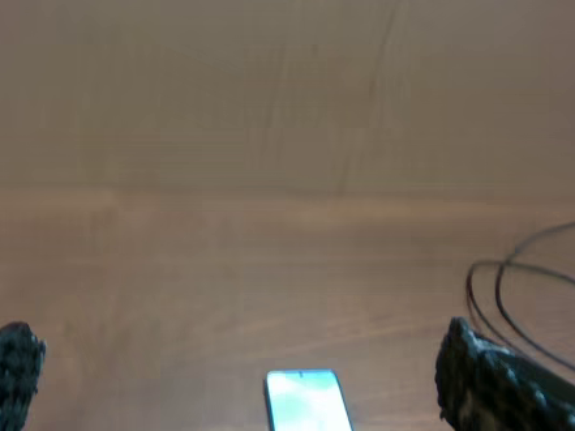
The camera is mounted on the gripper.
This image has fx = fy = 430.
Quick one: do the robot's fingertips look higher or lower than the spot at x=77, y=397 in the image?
In the image, the robot's fingertips appear higher than the spot at x=77, y=397.
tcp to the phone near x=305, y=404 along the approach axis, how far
Approximately 20.8 centimeters.
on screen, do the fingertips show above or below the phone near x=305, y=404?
The fingertips appear above the phone near x=305, y=404 in the picture.
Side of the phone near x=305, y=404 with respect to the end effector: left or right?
It's right for the phone near x=305, y=404.
